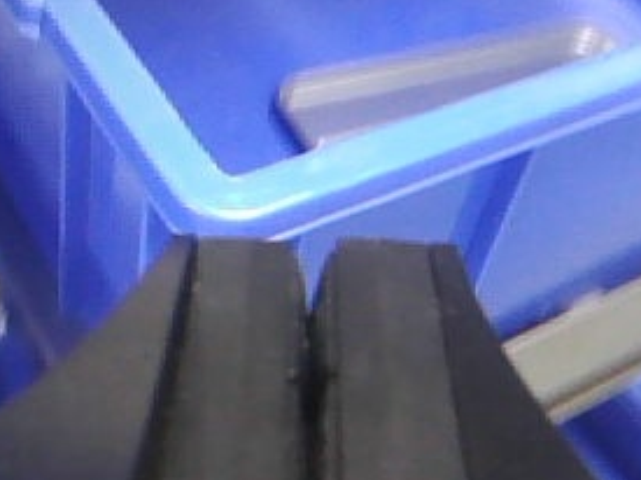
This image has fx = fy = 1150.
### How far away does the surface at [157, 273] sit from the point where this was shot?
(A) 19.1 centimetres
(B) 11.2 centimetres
B

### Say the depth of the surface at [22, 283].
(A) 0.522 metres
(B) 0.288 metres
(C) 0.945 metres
A

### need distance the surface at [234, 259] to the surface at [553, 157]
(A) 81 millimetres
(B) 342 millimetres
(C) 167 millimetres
B

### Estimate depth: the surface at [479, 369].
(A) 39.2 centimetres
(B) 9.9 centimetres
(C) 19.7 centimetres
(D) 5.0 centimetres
B

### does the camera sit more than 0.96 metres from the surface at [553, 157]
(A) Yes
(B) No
B

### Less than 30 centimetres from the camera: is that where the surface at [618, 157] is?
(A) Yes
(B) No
B

